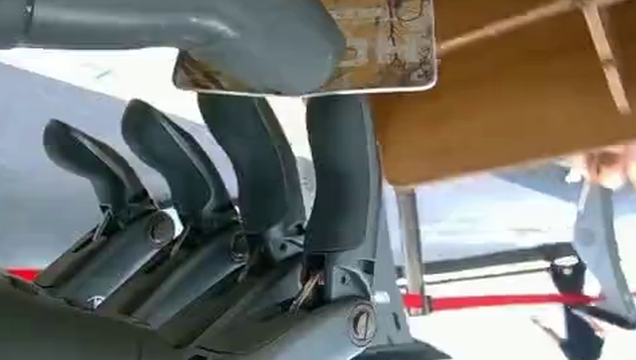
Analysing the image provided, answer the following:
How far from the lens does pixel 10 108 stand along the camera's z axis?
7.456ft

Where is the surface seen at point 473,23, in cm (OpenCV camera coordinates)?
(4.9, -4.9, 18.4)

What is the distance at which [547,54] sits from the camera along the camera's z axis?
0.223 metres

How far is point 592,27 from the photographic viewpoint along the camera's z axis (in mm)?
175

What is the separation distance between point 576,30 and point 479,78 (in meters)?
0.040

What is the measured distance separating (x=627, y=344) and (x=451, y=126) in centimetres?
759.4

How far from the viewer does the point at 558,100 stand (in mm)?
216

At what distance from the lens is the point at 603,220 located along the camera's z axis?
3.291 meters

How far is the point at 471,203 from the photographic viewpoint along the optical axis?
4611mm

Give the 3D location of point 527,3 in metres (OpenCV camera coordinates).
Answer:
(0.063, -0.053, 0.175)

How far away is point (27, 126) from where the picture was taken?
2.457 metres

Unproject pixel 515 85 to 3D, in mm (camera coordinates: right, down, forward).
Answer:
(77, -37, 228)

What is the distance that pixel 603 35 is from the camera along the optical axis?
6.89 inches

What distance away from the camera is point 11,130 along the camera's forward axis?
98.01 inches
